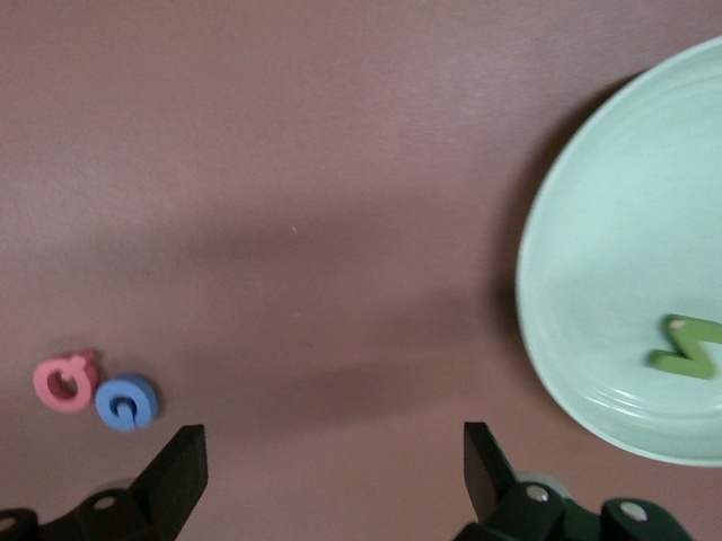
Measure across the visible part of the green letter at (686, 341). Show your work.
Physical size ~ 3.1 cm
Edges: (681, 375), (691, 317)
Size in the image = sqrt((691 - 681)**2 + (375 - 317)**2) = 59 px
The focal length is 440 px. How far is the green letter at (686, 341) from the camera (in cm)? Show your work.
Distance = focal length * physical size / size in the image = 440 * 3.1 / 59 = 23.1 cm
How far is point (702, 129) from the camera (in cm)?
19.8
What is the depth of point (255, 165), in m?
0.214
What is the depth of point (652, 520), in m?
0.091
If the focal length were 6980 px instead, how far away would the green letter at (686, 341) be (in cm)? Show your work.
Distance = focal length * physical size / size in the image = 6980 * 3.1 / 59 = 366.7 cm
